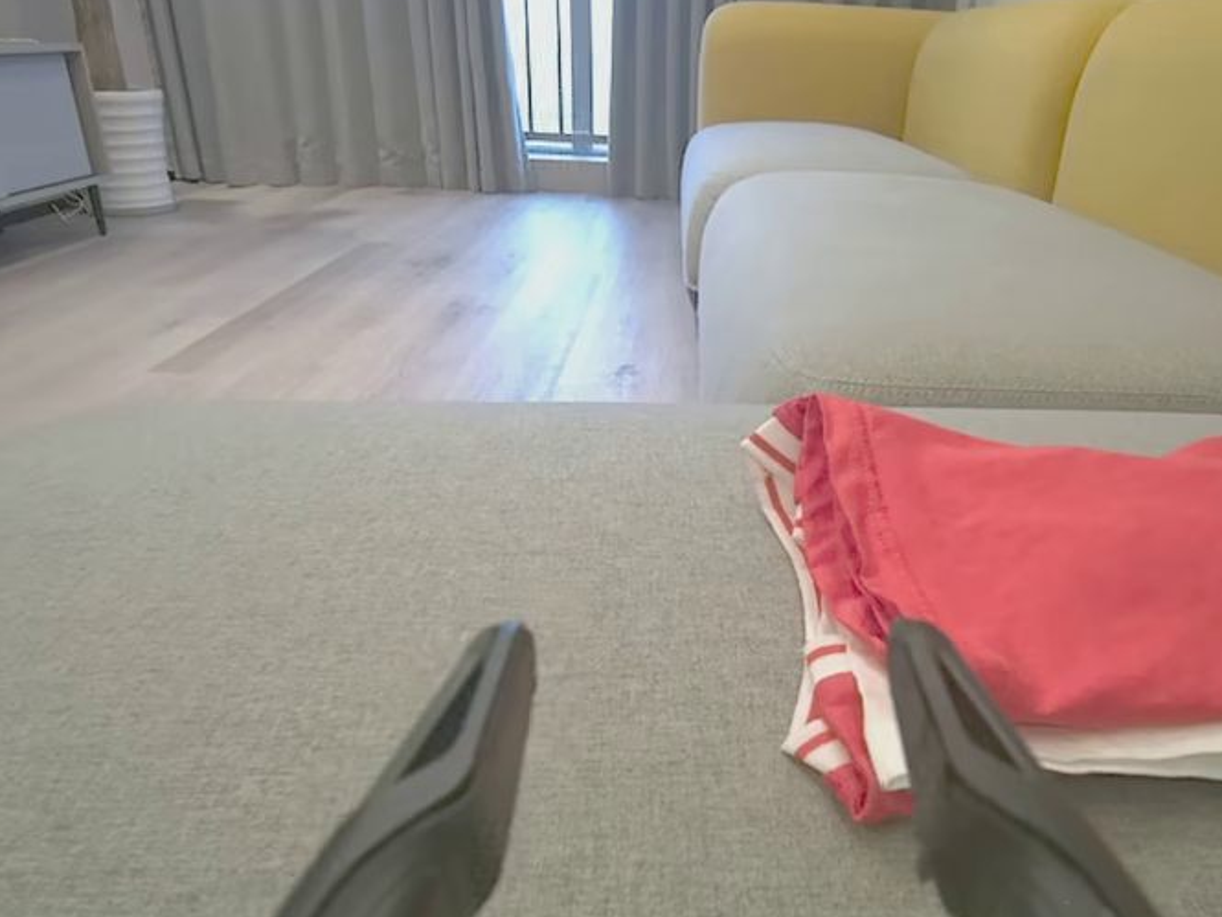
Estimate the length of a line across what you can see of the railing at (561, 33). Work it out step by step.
True size ≈ 38.8 cm
Endpoints: (509, 33), (611, 33)
Apparent size = 611 - 509 = 102 px
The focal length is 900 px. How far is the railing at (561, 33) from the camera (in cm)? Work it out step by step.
Distance = focal length × true size / apparent size = 900 × 38.8 / 102 = 342.4 cm
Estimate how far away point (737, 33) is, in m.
2.52
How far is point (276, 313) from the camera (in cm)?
193.0
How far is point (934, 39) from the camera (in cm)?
235.5
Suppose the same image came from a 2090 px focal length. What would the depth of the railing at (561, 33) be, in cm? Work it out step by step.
Distance = focal length × true size / apparent size = 2090 × 38.8 / 102 = 795.0 cm
